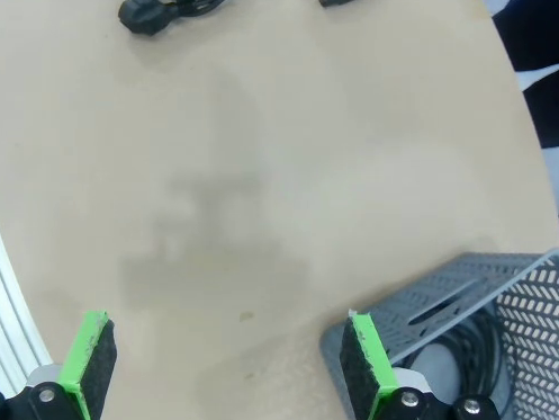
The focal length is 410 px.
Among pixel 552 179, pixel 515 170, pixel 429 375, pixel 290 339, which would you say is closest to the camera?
pixel 290 339

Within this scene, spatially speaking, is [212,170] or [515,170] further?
[515,170]

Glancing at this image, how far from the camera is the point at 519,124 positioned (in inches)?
16.95

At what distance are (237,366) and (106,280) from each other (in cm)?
14.4

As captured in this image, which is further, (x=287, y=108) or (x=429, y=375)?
(x=429, y=375)

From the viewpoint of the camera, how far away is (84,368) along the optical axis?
0.10 m

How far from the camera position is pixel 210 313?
35.6 centimetres

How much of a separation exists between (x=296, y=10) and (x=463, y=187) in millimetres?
253

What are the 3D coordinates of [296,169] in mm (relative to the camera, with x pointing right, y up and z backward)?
(16, 37, -373)

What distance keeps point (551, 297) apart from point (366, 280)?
187mm

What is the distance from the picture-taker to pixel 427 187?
0.40 m

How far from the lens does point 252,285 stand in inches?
14.32

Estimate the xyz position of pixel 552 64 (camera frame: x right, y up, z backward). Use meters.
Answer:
(0.563, 0.294, -0.668)

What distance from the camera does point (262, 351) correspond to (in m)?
0.36

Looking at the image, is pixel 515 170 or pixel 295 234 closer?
pixel 295 234

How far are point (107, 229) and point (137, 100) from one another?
118mm

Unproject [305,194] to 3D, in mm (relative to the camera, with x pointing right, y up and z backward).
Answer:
(24, 14, -374)

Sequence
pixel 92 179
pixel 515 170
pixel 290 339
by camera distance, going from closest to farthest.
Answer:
pixel 92 179 → pixel 290 339 → pixel 515 170

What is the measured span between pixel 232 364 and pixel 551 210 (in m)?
0.42

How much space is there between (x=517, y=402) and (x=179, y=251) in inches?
17.65

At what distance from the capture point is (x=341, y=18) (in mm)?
384

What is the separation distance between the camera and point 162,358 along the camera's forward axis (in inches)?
13.64

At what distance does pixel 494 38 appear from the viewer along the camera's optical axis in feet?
1.40
